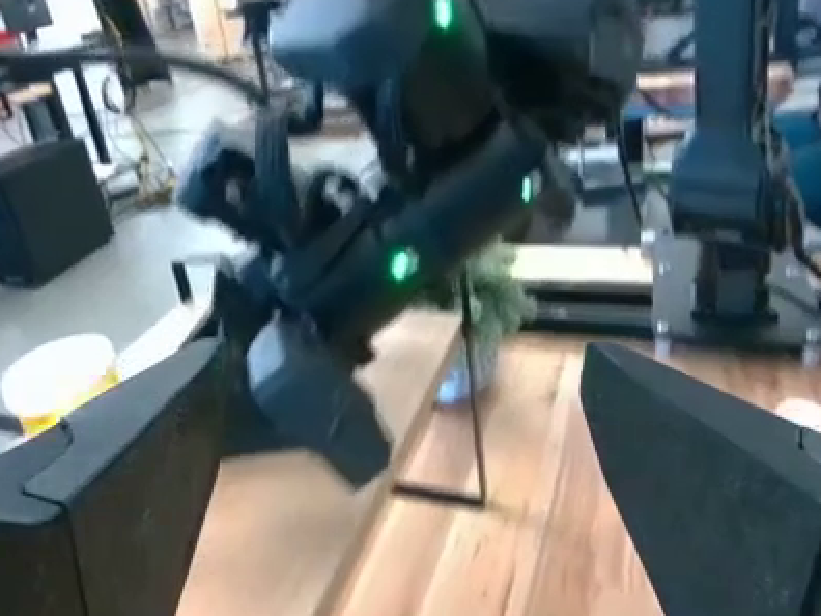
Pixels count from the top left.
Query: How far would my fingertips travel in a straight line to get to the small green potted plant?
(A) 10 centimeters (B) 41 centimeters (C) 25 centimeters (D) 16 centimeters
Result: B
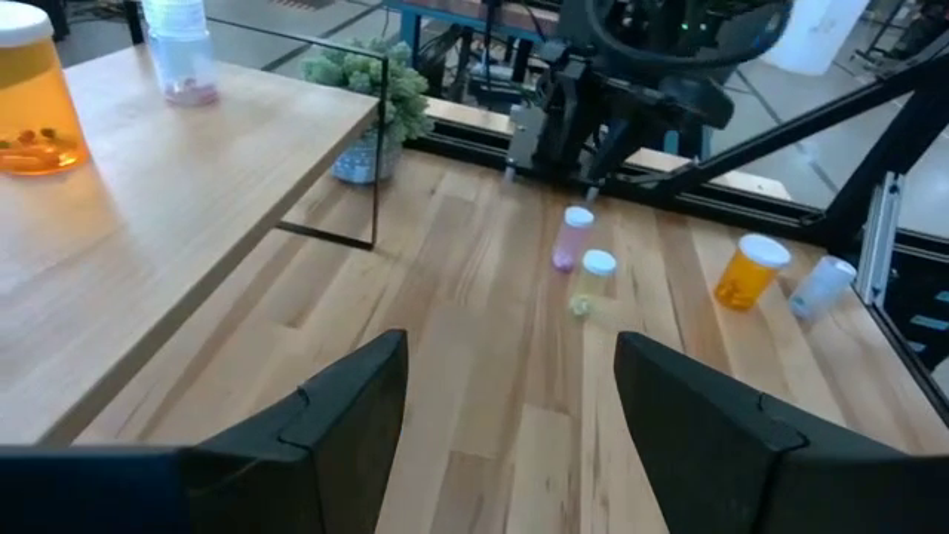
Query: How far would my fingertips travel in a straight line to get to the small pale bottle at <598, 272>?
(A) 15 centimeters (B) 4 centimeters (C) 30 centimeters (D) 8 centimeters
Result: C
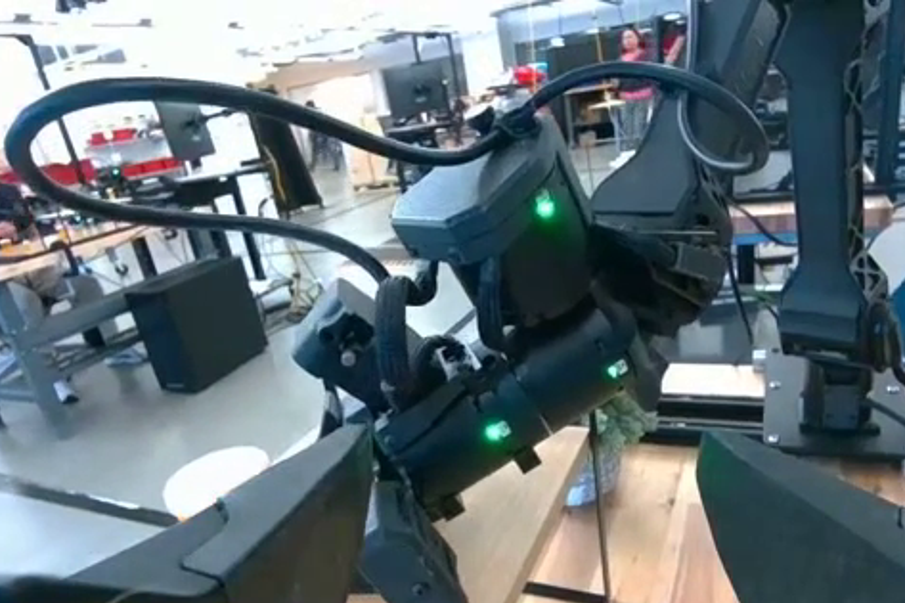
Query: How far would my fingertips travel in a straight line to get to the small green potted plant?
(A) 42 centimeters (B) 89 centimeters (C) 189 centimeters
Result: A
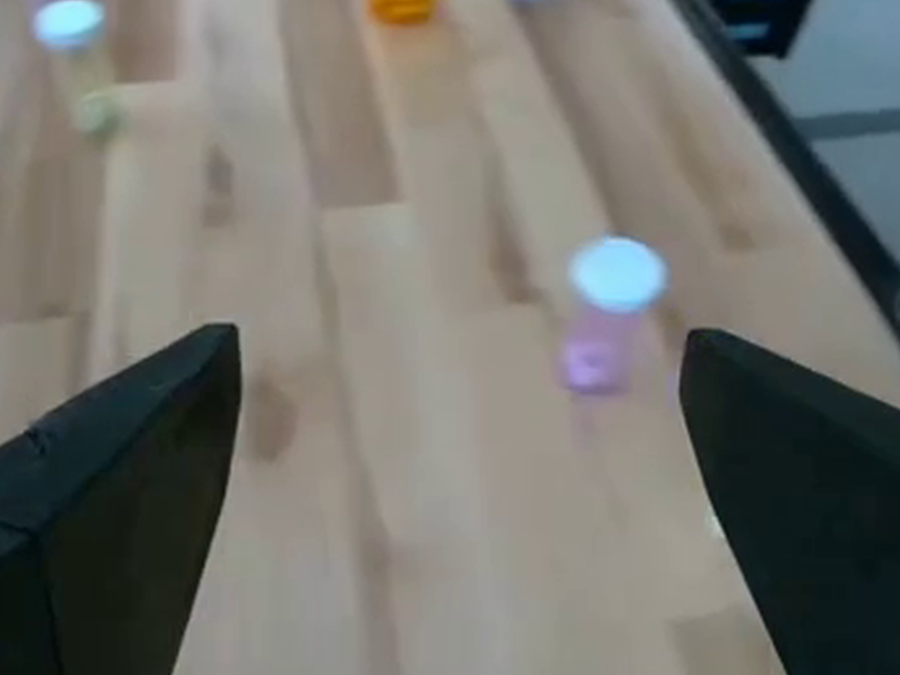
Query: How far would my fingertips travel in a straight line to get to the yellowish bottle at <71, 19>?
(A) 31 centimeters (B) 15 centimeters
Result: A
